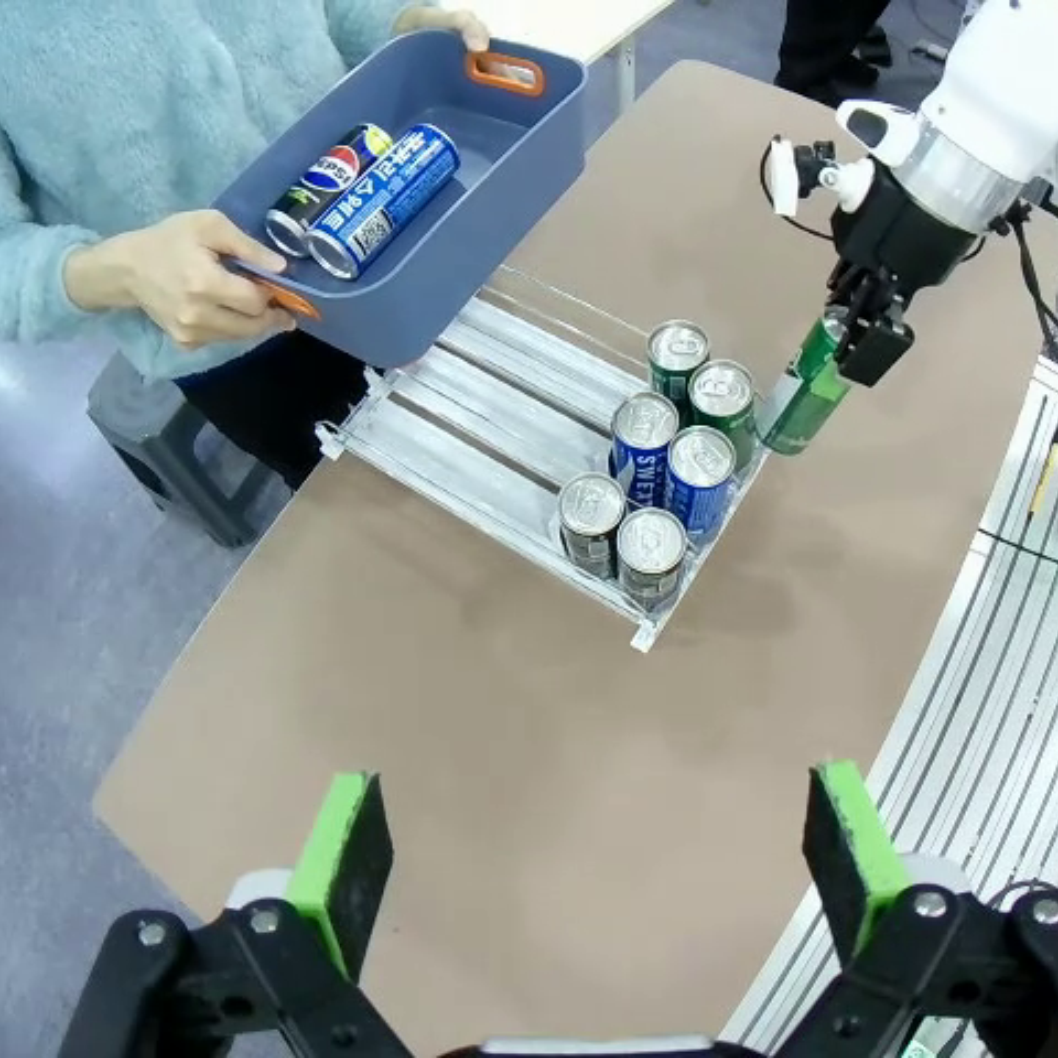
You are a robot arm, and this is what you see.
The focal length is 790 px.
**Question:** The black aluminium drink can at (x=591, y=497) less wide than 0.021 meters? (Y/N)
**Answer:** N

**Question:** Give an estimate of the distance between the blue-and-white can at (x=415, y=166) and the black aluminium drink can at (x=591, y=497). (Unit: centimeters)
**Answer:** approximately 29.2 centimeters

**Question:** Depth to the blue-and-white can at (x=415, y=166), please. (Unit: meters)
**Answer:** approximately 0.554 meters

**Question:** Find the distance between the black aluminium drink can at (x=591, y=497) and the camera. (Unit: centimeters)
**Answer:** approximately 60.2 centimeters

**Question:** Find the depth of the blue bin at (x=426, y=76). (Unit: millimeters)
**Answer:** approximately 608 millimeters

